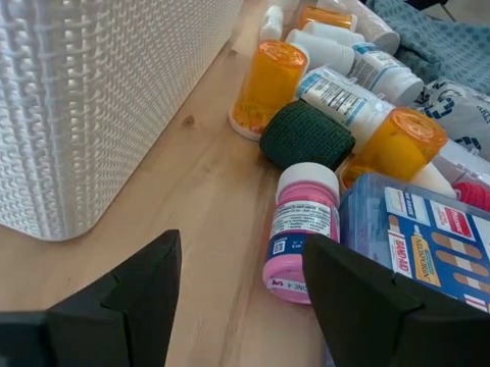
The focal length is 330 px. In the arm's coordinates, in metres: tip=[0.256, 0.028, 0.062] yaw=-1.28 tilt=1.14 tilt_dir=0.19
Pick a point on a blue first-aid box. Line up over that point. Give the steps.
Blue first-aid box: at (444, 243)
Spot straight below the gripper: (202, 320)
Gap right in the picture ≈ 0.126 m
Gap up in the picture ≈ 0.040 m
Picture right, in the arm's axes = (cos(yaw), sin(yaw)) = (cos(-1.28), sin(-1.28)) = (0.287, -0.958)
Picture up, in the arm's axes = (-sin(yaw), cos(yaw)) = (0.958, 0.287)
Move = gap right * picture right + gap up * picture up = 0.126 * (0.287, -0.958) + 0.040 * (0.958, 0.287) = (0.074, -0.109) m
Goal = tip + move = (0.256, 0.028) + (0.074, -0.109) = (0.330, -0.081) m
Length of the move = sqrt(0.074^2 + (-0.109)^2) = 0.132 m
Lined up already (within 0.02 m)? 0.132 >= 0.02, so no
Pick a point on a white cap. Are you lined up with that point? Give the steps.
White cap: at (303, 172)
Spot straight below the gripper: (202, 320)
Gap right in the picture ≈ 0.056 m
Gap up in the picture ≈ 0.087 m
Picture right, in the arm's axes = (cos(yaw), sin(yaw)) = (cos(-1.28), sin(-1.28)) = (0.287, -0.958)
Picture up, in the arm's axes = (-sin(yaw), cos(yaw)) = (0.958, 0.287)
Move = gap right * picture right + gap up * picture up = 0.056 * (0.287, -0.958) + 0.087 * (0.958, 0.287) = (0.099, -0.029) m
Goal = tip + move = (0.256, 0.028) + (0.099, -0.029) = (0.355, -0.001) m
Length of the move = sqrt(0.099^2 + (-0.029)^2) = 0.103 m
Lined up (within 0.02 m)? 0.103 >= 0.02, so no
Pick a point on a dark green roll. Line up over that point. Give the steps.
Dark green roll: at (303, 137)
Spot straight below the gripper: (202, 320)
Gap right in the picture ≈ 0.062 m
Gap up in the picture ≈ 0.122 m
Picture right, in the arm's axes = (cos(yaw), sin(yaw)) = (cos(-1.28), sin(-1.28)) = (0.287, -0.958)
Picture up, in the arm's axes = (-sin(yaw), cos(yaw)) = (0.958, 0.287)
Move = gap right * picture right + gap up * picture up = 0.062 * (0.287, -0.958) + 0.122 * (0.958, 0.287) = (0.135, -0.024) m
Goal = tip + move = (0.256, 0.028) + (0.135, -0.024) = (0.391, 0.004) m
Length of the move = sqrt(0.135^2 + (-0.024)^2) = 0.137 m
Lined up already (within 0.02 m)? 0.137 >= 0.02, so no
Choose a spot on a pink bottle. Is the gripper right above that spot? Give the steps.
Pink bottle: at (305, 214)
Spot straight below the gripper: (202, 320)
Gap right in the picture ≈ 0.050 m
Gap up in the picture ≈ 0.052 m
Picture right, in the arm's axes = (cos(yaw), sin(yaw)) = (cos(-1.28), sin(-1.28)) = (0.287, -0.958)
Picture up, in the arm's axes = (-sin(yaw), cos(yaw)) = (0.958, 0.287)
Move = gap right * picture right + gap up * picture up = 0.050 * (0.287, -0.958) + 0.052 * (0.958, 0.287) = (0.064, -0.033) m
Goal = tip + move = (0.256, 0.028) + (0.064, -0.033) = (0.320, -0.005) m
Length of the move = sqrt(0.064^2 + (-0.033)^2) = 0.072 m
Lined up (within 0.02 m)? 0.072 >= 0.02, so no
